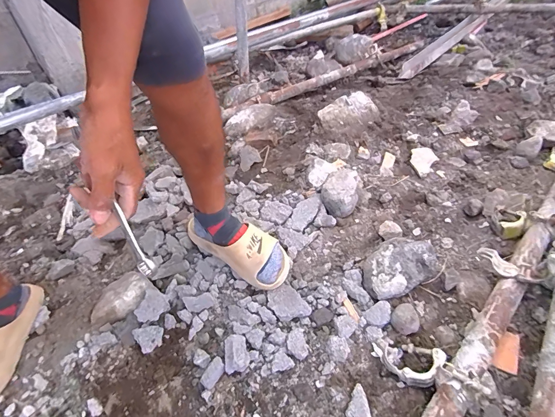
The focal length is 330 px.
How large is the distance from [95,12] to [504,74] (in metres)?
1.606

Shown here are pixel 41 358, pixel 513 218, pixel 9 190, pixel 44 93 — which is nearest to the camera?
pixel 41 358

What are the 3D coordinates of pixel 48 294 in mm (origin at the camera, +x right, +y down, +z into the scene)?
(-539, 202, 787)

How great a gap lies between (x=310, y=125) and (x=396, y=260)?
628 millimetres

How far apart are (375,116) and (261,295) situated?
0.777m

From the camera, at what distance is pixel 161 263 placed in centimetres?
77.8

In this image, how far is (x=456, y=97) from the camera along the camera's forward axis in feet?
4.041

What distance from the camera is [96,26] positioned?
1.092 ft

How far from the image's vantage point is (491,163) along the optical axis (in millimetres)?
1009

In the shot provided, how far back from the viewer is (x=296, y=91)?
154.1 cm

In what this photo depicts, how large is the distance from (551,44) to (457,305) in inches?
71.38

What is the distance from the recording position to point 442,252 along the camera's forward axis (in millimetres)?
799

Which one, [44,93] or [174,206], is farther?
[44,93]

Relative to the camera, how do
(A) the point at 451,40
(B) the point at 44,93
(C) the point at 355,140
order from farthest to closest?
(A) the point at 451,40 > (B) the point at 44,93 > (C) the point at 355,140

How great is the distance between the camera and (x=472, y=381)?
53.2 cm

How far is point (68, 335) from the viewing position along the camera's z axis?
680mm

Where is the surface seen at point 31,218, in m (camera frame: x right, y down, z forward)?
(-0.798, 0.033, 1.087)

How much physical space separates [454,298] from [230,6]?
2042 millimetres

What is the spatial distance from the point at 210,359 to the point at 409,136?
2.952 feet

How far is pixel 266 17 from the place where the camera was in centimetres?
234.5

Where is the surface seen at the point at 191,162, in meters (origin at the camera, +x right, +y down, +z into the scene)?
(-0.149, -0.080, 0.577)

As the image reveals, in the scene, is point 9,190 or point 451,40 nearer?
point 9,190
